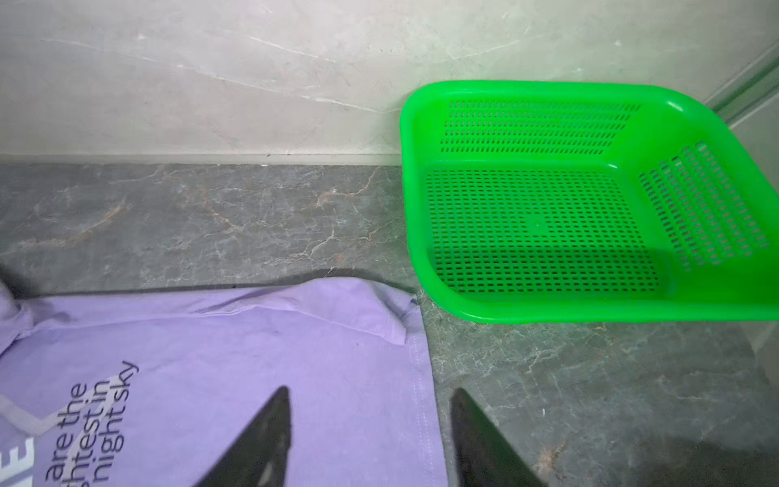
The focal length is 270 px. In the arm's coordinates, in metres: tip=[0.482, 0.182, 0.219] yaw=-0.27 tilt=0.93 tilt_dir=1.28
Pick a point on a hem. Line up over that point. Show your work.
Hem: at (417, 380)
Where the gripper would land: (364, 392)
Gap right in the image: about 0.055 m
Gap up in the image: about 0.010 m
Image right, in the arm's axes = (cos(yaw), sin(yaw)) = (cos(-0.27), sin(-0.27)) = (0.964, -0.267)
Image up, in the arm's axes = (-sin(yaw), cos(yaw)) = (0.267, 0.964)
Move = gap right * image right + gap up * image up = 0.055 * (0.964, -0.267) + 0.010 * (0.267, 0.964) = (0.056, -0.005) m
Goal = tip + move = (0.482, 0.182) + (0.056, -0.005) = (0.538, 0.177) m
Length of the move = sqrt(0.056^2 + (-0.005)^2) = 0.056 m
Lined up to begin with (within 0.02 m)? 0.056 >= 0.02, so no
